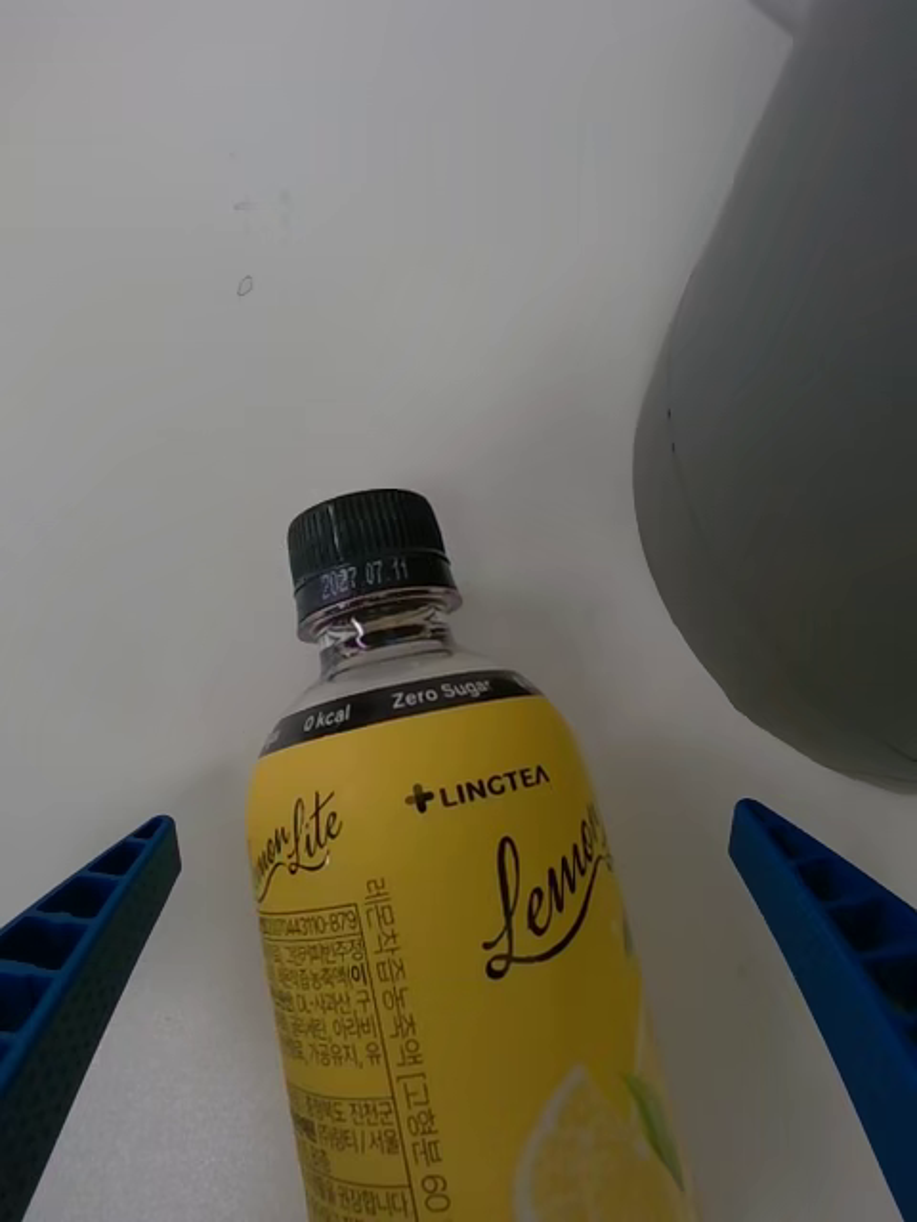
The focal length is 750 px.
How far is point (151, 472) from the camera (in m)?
0.185
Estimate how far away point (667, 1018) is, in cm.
16.5
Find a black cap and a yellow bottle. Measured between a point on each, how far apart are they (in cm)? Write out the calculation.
Black cap: pixel (354, 545), depth ≈ 13.5 cm
Yellow bottle: pixel (453, 974), depth ≈ 10.4 cm
Offset across the image ≈ 6.5 cm
Depth offset = 13.5 − 10.4 = 3.1 cm
Straight-line distance = √(offset across the image² + depth offset²) = √(6.5² + 3.1²) = 7.2 cm
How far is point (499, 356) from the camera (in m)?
0.199
